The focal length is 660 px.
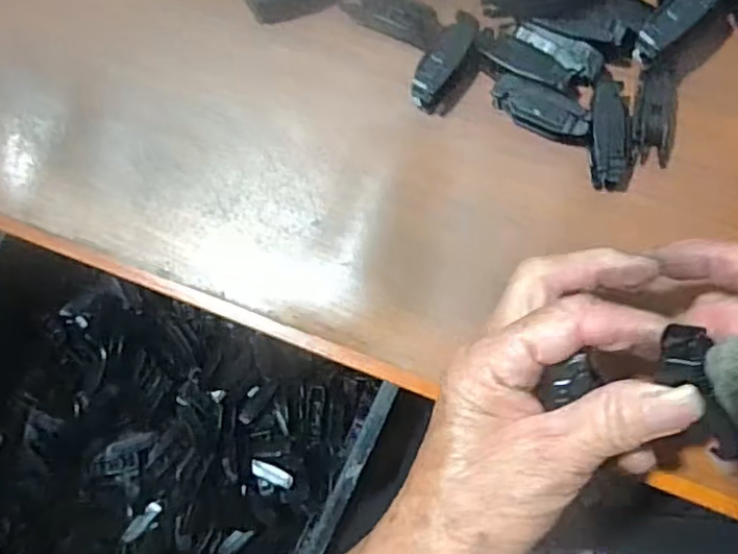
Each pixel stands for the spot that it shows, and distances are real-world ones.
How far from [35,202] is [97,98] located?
0.062 metres

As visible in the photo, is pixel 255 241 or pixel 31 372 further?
pixel 31 372

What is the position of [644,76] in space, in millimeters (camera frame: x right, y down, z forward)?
(134, -97, 307)

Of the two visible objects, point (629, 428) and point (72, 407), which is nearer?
point (629, 428)

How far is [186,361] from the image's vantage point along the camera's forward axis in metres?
0.742

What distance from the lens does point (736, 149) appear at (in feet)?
0.998

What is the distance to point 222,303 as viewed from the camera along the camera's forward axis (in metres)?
0.339

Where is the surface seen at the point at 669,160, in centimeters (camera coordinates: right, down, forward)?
(14.9, -5.8, 31.1)

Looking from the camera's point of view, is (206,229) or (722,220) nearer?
(722,220)

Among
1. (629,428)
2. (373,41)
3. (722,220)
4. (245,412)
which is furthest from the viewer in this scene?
(245,412)

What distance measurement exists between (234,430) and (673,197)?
1.782 ft

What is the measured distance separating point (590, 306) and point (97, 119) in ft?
0.898

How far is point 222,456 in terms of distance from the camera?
720 millimetres

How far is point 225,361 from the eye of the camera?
2.426 feet

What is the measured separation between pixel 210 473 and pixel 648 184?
565 mm

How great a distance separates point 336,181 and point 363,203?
0.060 feet

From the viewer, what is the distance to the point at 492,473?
0.686 feet

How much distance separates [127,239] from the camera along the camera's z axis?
35.2 centimetres

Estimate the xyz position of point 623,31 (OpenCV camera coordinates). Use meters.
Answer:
(0.120, -0.115, 0.298)

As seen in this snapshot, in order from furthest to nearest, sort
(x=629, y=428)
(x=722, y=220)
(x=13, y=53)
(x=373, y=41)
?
(x=13, y=53) → (x=373, y=41) → (x=722, y=220) → (x=629, y=428)

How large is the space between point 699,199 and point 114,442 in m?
0.648

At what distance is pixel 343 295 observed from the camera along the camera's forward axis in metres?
0.331

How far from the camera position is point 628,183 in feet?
1.027
